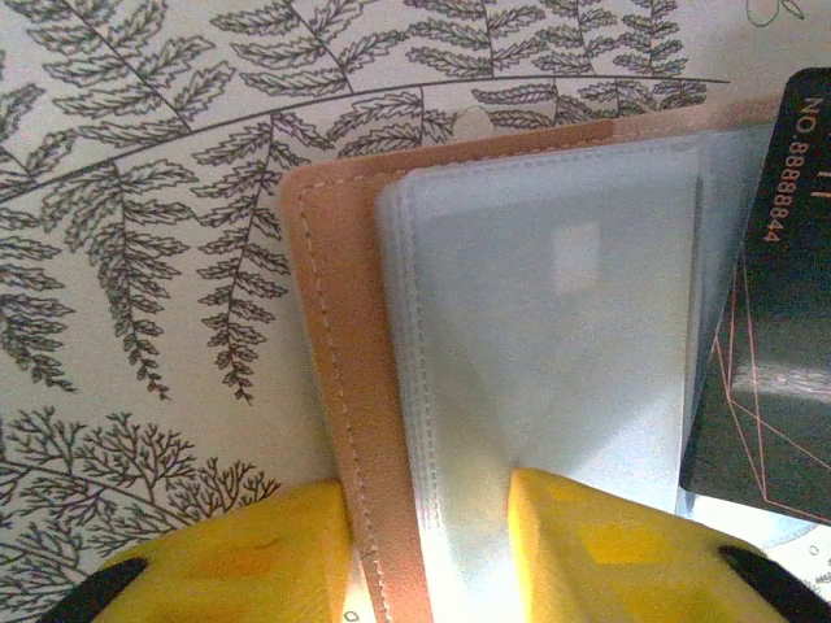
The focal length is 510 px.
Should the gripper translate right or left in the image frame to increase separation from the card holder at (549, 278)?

left

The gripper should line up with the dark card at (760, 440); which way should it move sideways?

right

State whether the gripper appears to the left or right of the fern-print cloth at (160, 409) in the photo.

right

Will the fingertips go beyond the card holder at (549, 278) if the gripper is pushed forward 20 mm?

yes

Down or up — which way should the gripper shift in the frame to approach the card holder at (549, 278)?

up

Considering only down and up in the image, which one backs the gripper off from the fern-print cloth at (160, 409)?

down

